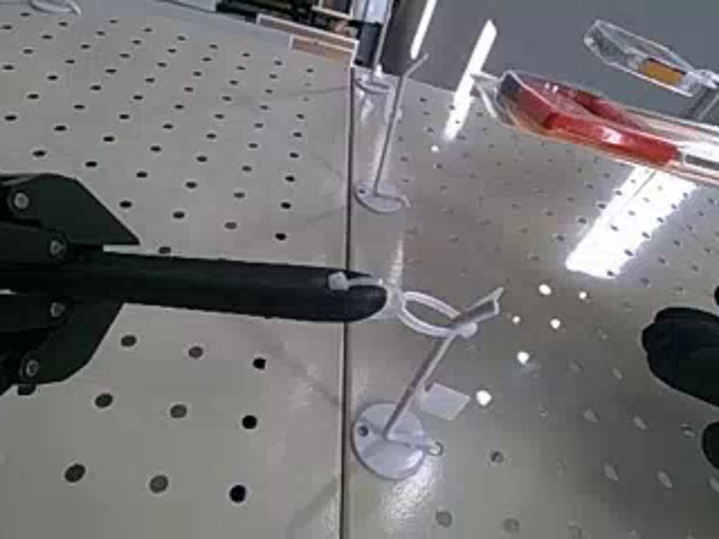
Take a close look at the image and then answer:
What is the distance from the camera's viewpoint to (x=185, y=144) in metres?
0.313

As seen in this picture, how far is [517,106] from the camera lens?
0.296 metres

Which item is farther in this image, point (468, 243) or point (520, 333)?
point (468, 243)

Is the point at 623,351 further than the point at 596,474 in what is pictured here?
Yes

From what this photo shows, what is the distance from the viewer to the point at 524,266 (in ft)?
1.066

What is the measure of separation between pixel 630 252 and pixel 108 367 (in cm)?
36.1

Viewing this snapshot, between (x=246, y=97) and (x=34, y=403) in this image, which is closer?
(x=34, y=403)

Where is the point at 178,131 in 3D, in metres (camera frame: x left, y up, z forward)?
(0.122, 0.093, 0.322)

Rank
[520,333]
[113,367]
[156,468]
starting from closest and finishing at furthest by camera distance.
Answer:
[156,468], [113,367], [520,333]

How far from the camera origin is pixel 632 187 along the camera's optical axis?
1.495 ft

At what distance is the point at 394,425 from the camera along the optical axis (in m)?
0.197

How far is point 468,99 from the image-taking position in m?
0.494

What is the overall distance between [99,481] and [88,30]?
0.376m

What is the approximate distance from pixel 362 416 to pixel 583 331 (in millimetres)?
160

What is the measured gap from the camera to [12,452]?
0.537ft

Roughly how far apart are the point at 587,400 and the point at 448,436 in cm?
8.9

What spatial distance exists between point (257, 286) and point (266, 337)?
0.433ft

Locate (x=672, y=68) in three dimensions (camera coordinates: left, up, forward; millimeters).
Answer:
(-258, 166, 411)

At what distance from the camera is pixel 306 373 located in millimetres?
221

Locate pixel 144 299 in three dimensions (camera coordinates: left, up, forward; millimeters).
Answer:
(48, -7, 107)

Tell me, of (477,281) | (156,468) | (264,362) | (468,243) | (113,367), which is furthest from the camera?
(468,243)

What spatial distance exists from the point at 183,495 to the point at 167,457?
0.051ft

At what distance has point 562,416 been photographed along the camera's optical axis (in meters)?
0.247
